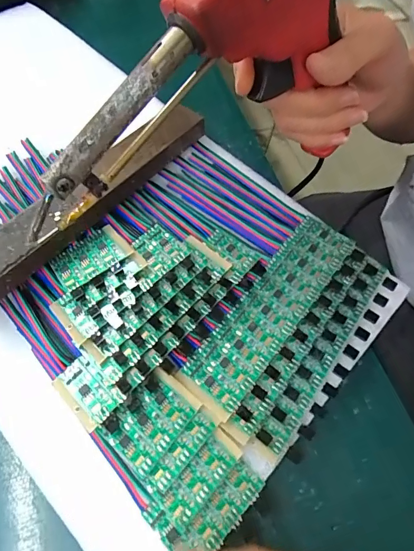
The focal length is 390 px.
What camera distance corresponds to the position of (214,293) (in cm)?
21.7

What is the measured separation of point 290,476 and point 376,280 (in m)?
0.114

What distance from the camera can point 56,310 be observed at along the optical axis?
0.699 ft

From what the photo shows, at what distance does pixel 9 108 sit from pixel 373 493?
15.95 inches

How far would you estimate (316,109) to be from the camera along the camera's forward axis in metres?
0.220

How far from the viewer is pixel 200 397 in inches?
7.94

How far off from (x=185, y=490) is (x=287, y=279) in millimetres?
115

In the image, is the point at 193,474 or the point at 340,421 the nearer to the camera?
the point at 193,474

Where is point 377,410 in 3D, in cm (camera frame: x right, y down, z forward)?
(8.9, 6.9, 22.1)

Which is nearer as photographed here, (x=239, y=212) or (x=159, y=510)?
(x=159, y=510)

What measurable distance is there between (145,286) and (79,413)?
68 millimetres

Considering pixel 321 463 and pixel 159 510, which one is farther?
pixel 321 463

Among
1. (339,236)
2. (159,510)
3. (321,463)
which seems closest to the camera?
(159,510)

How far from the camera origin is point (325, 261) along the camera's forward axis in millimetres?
230

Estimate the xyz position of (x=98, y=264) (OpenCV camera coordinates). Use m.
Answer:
(-0.060, -0.007, 0.216)

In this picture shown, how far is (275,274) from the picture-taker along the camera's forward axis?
228mm

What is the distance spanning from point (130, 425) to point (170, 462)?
0.080ft

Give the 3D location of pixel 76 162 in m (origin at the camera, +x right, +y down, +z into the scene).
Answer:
(-0.052, -0.046, 0.152)

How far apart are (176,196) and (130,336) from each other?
0.099 meters

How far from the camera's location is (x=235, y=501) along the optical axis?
0.627ft

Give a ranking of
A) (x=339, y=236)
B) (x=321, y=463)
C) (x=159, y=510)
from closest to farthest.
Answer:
(x=159, y=510), (x=321, y=463), (x=339, y=236)

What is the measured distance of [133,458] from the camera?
7.44 inches

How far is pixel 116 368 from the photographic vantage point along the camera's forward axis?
7.77 inches
